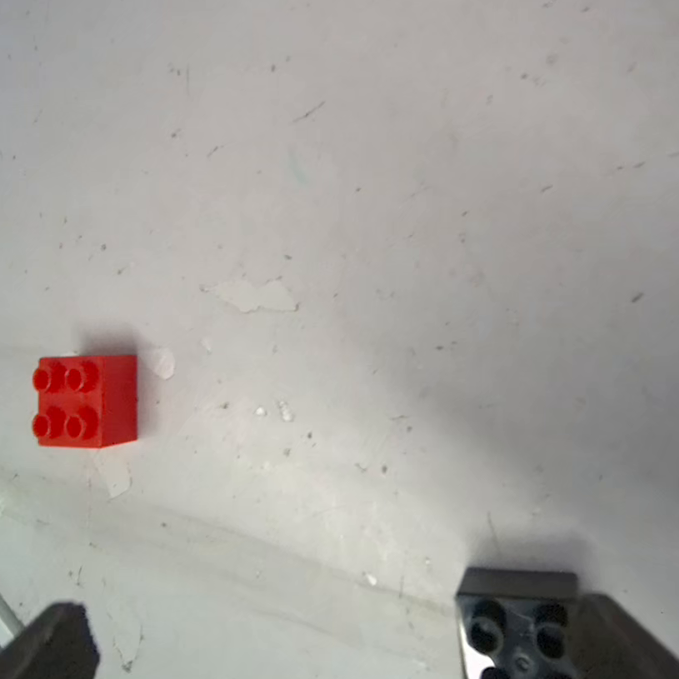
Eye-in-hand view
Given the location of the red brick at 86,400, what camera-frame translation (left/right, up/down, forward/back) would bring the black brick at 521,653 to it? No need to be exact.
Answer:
left by 138 mm, up by 52 mm and forward by 62 mm
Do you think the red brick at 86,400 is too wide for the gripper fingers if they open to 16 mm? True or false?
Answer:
true
